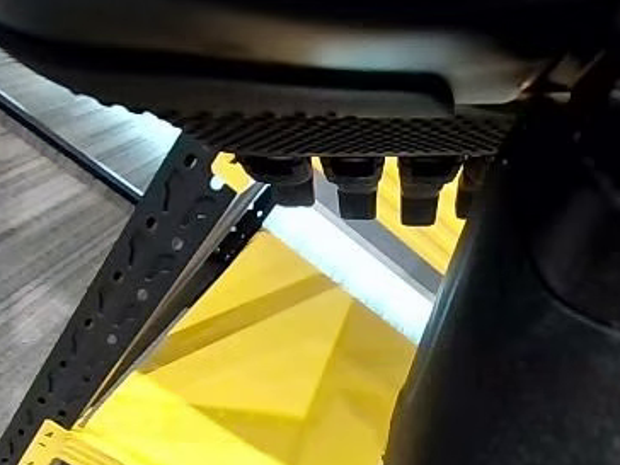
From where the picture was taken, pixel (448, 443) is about 0.070 m away.
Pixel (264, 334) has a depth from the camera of 0.695 m.
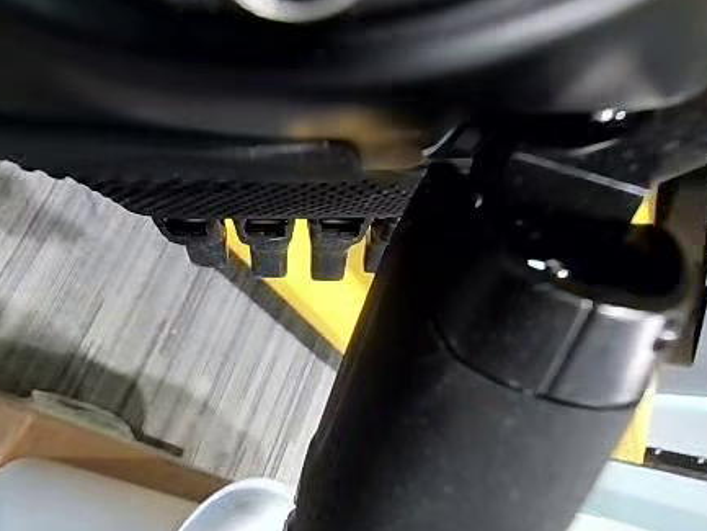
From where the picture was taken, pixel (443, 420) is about 0.066 m away.
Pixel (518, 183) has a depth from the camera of 0.064 m.
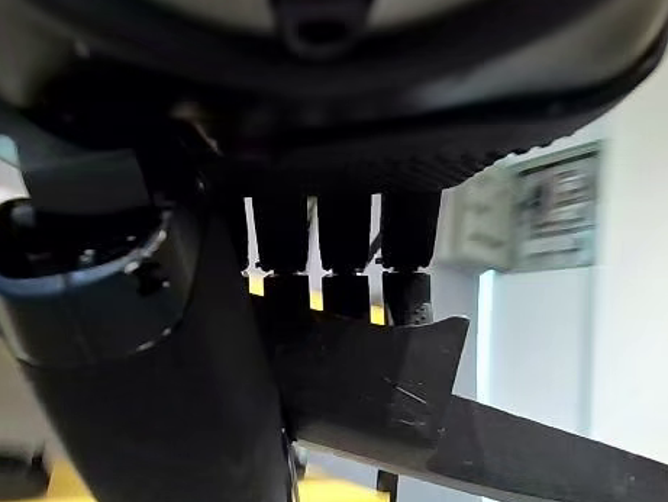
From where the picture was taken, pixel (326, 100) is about 0.056 m away.
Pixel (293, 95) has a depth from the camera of 0.055 m.
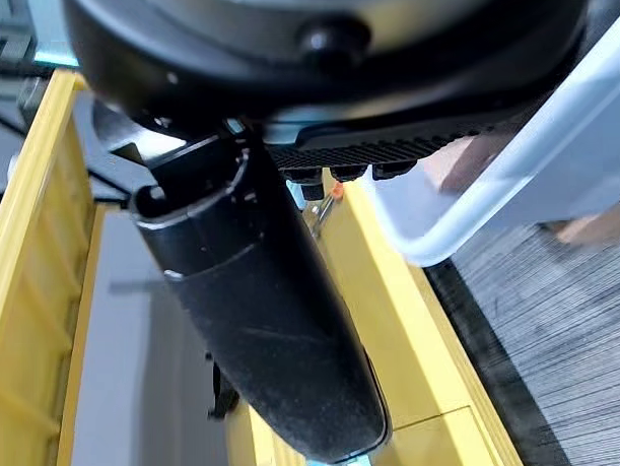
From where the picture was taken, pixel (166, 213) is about 0.062 m away.
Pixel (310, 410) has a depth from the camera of 0.077 m.
